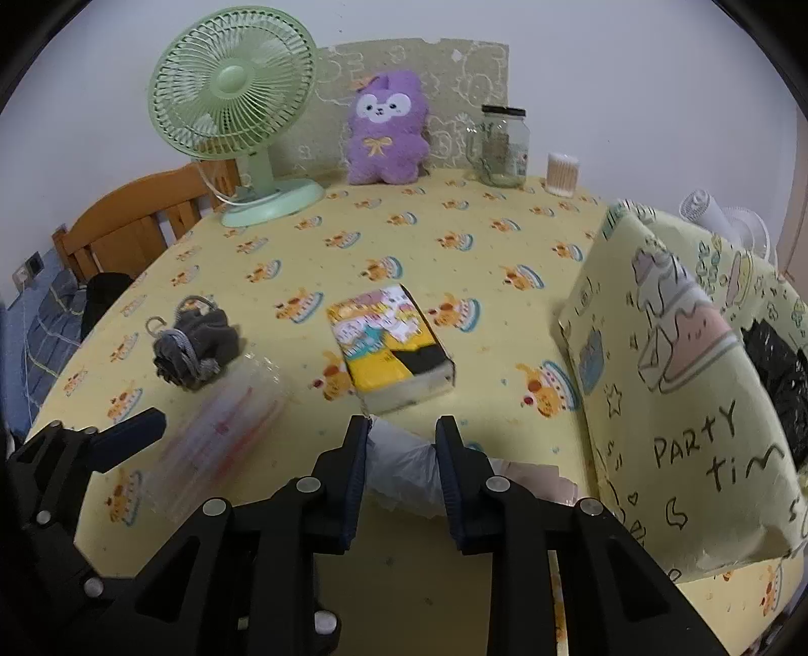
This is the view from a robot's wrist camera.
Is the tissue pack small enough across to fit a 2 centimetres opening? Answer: no
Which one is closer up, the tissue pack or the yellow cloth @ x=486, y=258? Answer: the tissue pack
